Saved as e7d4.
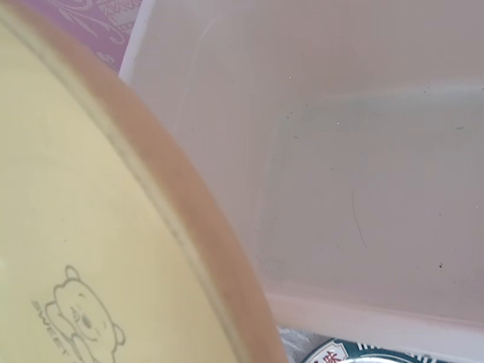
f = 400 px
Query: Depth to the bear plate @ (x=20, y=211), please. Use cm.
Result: roughly 14.5 centimetres
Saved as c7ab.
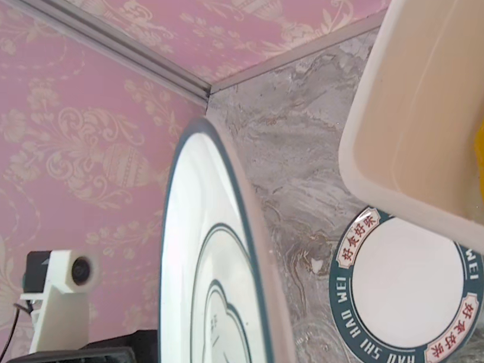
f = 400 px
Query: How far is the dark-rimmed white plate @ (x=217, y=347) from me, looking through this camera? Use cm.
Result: roughly 15.3 centimetres
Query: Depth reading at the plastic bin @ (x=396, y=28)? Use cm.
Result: roughly 28.9 centimetres
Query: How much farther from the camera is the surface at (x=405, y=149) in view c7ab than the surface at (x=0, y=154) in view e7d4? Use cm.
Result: 17.6 centimetres
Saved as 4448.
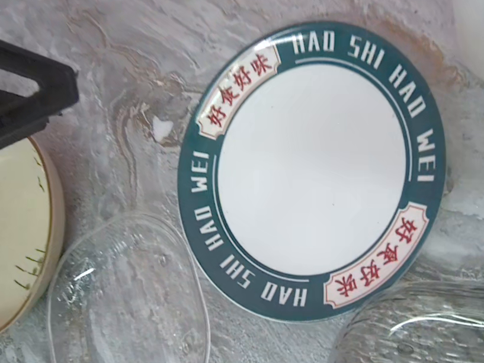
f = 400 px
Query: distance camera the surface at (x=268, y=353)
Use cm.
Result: roughly 25.8 centimetres
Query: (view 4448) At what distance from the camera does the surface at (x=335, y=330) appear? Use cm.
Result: roughly 23.9 centimetres
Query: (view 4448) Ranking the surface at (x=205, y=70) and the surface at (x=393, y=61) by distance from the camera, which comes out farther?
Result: the surface at (x=205, y=70)
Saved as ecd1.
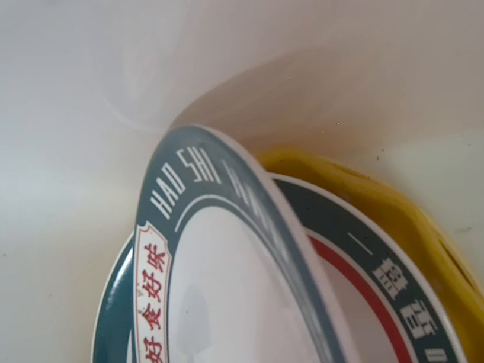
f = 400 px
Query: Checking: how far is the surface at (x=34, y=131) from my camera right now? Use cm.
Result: roughly 14.4 centimetres
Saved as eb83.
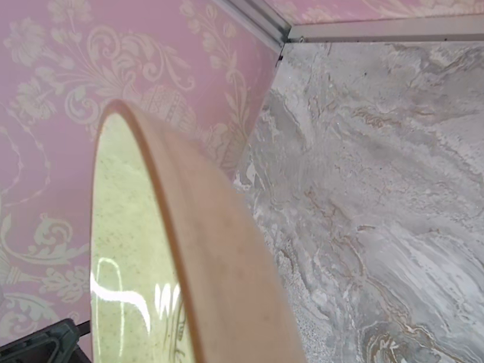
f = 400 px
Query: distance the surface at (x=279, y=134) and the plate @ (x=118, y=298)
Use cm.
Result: roughly 43.9 centimetres
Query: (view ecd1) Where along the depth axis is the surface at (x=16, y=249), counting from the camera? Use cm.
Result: roughly 20.1 centimetres
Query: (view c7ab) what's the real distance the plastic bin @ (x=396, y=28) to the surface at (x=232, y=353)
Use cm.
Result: roughly 25.0 centimetres
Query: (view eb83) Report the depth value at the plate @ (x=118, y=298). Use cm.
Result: roughly 18.8 centimetres
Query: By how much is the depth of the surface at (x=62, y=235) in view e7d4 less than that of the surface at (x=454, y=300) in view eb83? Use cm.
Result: 19.5 centimetres
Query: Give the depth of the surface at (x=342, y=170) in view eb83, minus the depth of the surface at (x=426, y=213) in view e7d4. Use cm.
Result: 14.9 centimetres
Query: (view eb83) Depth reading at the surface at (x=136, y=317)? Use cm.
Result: roughly 18.6 centimetres
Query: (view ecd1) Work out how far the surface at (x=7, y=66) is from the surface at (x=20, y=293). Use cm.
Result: roughly 13.3 centimetres
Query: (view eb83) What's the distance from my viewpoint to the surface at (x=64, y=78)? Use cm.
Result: roughly 57.1 centimetres
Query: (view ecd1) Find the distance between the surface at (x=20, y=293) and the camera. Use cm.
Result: roughly 20.3 centimetres
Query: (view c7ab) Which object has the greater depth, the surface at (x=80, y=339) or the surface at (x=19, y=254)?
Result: the surface at (x=19, y=254)
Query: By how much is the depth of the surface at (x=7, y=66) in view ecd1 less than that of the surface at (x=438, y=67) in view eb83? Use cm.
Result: 31.6 centimetres
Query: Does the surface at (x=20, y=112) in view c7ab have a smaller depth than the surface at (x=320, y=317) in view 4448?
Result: no
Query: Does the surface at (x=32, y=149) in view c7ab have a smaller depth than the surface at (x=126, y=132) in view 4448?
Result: no
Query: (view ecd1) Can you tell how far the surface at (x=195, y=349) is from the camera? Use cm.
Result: roughly 14.0 centimetres
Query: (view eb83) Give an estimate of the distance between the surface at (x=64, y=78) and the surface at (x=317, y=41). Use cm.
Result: roughly 35.3 centimetres
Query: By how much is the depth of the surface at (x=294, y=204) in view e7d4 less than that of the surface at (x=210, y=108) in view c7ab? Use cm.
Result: 46.0 centimetres
